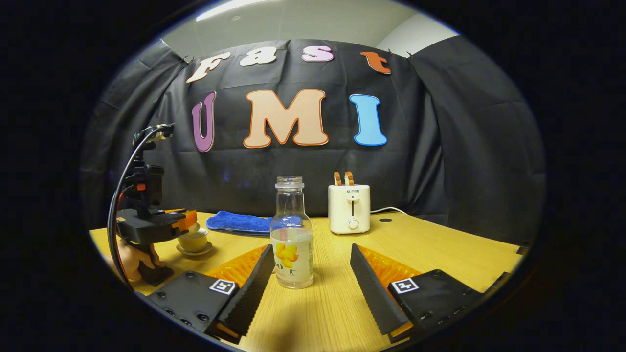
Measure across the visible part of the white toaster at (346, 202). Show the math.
Physical size ~ 13.4 cm
Endpoints: (328, 202), (369, 202)
Size in the image = 369 - 328 = 41 px
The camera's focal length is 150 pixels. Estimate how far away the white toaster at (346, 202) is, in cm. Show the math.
Distance from the camera = focal length * physical size / size in the image = 150 * 13.4 / 41 = 49.0 cm
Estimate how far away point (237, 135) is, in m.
0.598
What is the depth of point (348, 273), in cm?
23.4
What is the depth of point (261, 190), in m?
0.658
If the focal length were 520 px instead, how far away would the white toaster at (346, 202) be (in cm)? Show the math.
Distance from the camera = focal length * physical size / size in the image = 520 * 13.4 / 41 = 170.0 cm
